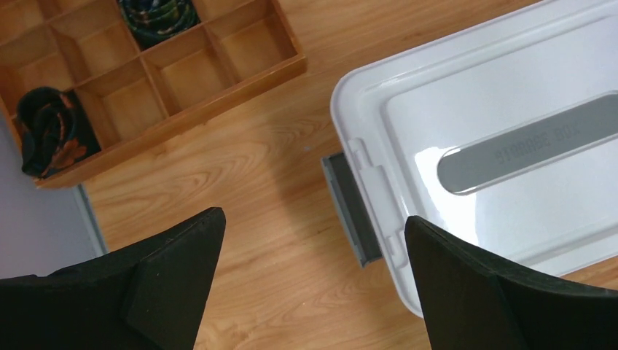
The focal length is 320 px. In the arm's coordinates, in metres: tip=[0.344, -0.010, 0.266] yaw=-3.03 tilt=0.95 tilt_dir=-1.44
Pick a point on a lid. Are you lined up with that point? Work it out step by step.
Lid: at (475, 118)
Where the gripper would land if lowered straight down: (319, 208)
Gap right in the picture ≈ 0.124 m
Gap up in the picture ≈ 0.076 m
Picture right, in the arm's axes = (cos(yaw), sin(yaw)) = (cos(-3.03), sin(-3.03)) = (-0.994, -0.111)
Picture up, in the arm's axes = (-sin(yaw), cos(yaw)) = (0.111, -0.994)
Move = gap right * picture right + gap up * picture up = 0.124 * (-0.994, -0.111) + 0.076 * (0.111, -0.994) = (-0.115, -0.089) m
New position = tip + move = (0.344, -0.010) + (-0.115, -0.089) = (0.229, -0.099) m
Distance to move = sqrt((-0.115)^2 + (-0.089)^2) = 0.145 m
Lined up (within 0.02 m)? 0.145 >= 0.02, so no
